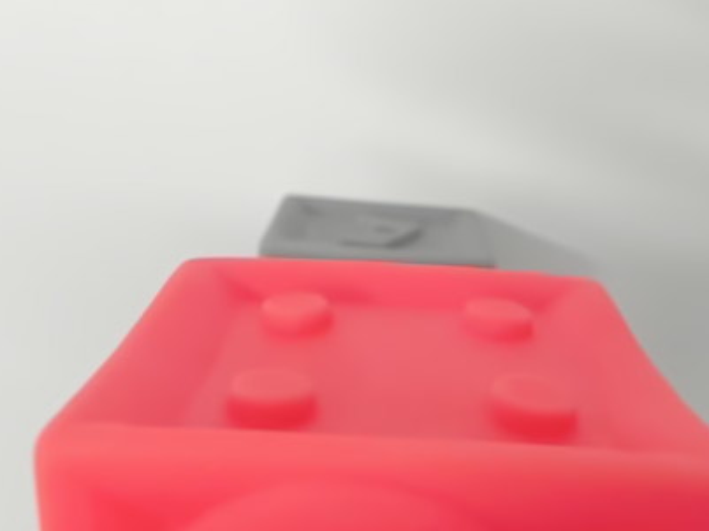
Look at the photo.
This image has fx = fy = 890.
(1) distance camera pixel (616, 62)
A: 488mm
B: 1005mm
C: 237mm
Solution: C: 237mm
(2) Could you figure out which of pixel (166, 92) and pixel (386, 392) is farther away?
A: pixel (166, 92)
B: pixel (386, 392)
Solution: A: pixel (166, 92)
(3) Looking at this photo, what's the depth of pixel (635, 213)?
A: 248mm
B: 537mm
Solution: A: 248mm
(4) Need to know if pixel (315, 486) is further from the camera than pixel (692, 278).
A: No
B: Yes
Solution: A: No
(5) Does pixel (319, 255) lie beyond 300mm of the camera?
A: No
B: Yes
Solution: A: No
